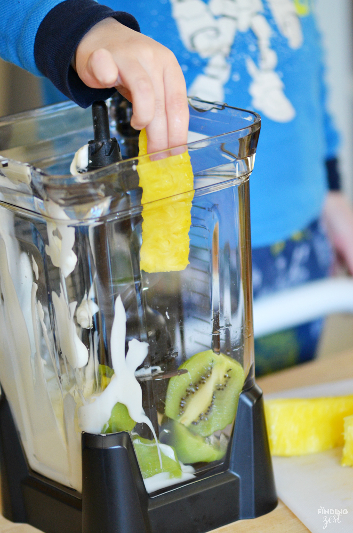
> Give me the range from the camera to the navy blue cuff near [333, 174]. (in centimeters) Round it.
104 centimeters
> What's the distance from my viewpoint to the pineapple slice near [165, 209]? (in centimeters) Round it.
53 centimeters
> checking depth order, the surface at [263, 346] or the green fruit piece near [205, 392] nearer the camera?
the green fruit piece near [205, 392]
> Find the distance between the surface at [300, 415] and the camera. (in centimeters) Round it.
66 centimeters
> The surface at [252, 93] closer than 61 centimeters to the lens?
no
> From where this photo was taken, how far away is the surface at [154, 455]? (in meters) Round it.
0.56 meters
